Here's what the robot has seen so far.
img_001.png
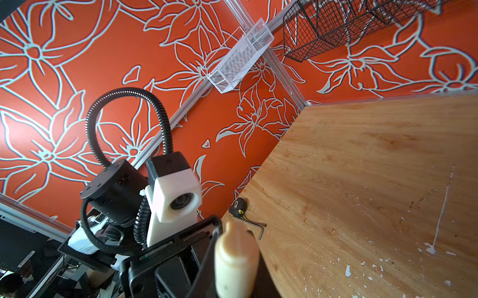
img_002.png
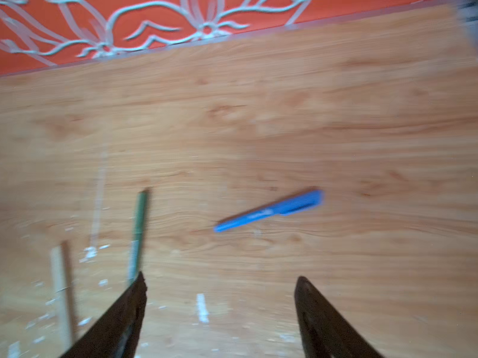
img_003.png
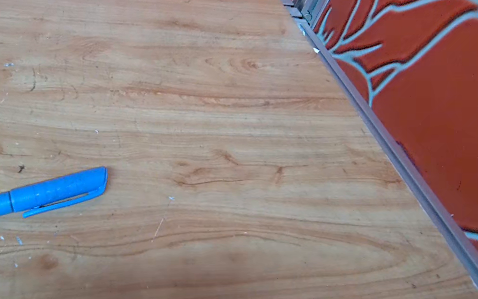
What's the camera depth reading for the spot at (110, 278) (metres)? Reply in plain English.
The estimated depth of the spot at (110, 278) from the camera is 0.162 m.
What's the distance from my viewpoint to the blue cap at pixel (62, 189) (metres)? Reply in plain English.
The camera is separated from the blue cap at pixel (62, 189) by 0.170 m.
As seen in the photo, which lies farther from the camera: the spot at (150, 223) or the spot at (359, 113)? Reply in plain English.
Comparing how far the spot at (150, 223) and the spot at (359, 113) are from the camera, the farther is the spot at (359, 113).
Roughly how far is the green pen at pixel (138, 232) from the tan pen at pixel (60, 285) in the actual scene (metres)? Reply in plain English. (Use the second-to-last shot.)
distance from the green pen at pixel (138, 232) to the tan pen at pixel (60, 285) is roughly 0.131 m
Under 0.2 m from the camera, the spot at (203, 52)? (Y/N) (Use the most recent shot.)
N
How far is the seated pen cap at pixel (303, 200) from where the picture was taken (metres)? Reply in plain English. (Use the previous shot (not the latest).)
The range from the camera to the seated pen cap at pixel (303, 200) is 0.253 m.
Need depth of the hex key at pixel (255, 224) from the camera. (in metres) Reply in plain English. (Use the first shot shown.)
The camera sees the hex key at pixel (255, 224) at a depth of 0.599 m.
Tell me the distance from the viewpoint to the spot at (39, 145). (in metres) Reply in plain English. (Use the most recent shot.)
Relative to the camera, the spot at (39, 145) sits at a depth of 0.192 m.
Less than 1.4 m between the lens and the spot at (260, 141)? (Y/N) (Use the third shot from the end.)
Y
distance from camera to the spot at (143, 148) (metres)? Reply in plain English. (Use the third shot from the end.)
The camera is separated from the spot at (143, 148) by 0.654 m.
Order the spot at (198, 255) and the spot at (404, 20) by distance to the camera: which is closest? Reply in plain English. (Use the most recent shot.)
The spot at (198, 255) and the spot at (404, 20) differ in depth, and the closer of them is the spot at (198, 255).
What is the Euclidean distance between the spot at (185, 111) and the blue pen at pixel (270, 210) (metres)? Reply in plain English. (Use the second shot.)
The direct distance between the spot at (185, 111) and the blue pen at pixel (270, 210) works out to 0.208 m.
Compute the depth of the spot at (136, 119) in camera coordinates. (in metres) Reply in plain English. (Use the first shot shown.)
The camera depth at the spot at (136, 119) is 0.634 m.
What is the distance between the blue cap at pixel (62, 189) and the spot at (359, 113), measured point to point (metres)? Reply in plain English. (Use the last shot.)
The Euclidean distance from the blue cap at pixel (62, 189) to the spot at (359, 113) measures 0.274 m.
